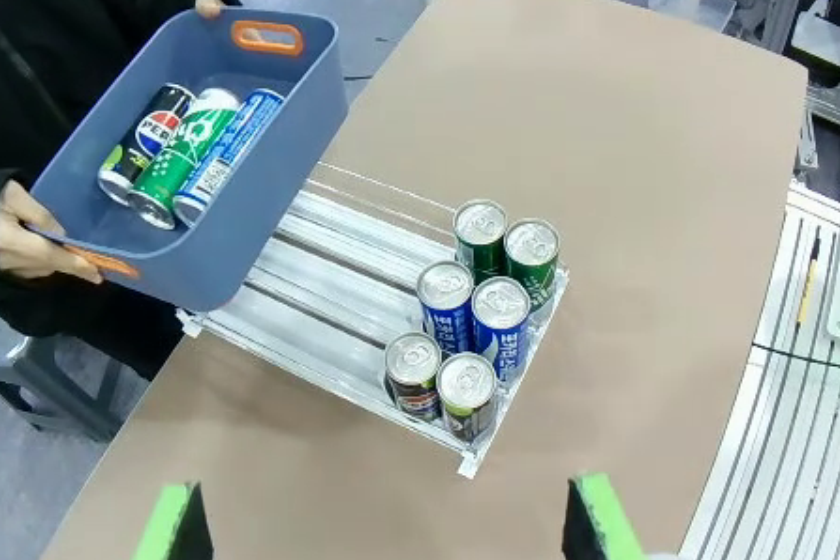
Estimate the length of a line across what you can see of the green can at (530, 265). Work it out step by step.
Real span ≈ 4.6 cm
Edge pixels: (508, 265), (557, 265)
Span in the image = 557 − 508 = 49 px
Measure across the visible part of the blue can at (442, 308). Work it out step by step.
Real span ≈ 4.2 cm
Edge pixels: (423, 308), (470, 308)
Span in the image = 470 − 423 = 47 px
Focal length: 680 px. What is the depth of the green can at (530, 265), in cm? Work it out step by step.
Distance = focal length × real span / span in the image = 680 × 4.6 / 49 = 63.8 cm
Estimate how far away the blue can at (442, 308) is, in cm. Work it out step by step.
Distance = focal length × real span / span in the image = 680 × 4.2 / 47 = 60.8 cm
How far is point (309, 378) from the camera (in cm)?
72.4
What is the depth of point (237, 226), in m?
0.542
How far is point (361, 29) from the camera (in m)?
2.366
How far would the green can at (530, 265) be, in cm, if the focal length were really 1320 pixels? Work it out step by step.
Distance = focal length × real span / span in the image = 1320 × 4.6 / 49 = 123.9 cm
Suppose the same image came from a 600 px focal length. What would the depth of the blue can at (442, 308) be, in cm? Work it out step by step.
Distance = focal length × real span / span in the image = 600 × 4.2 / 47 = 53.6 cm
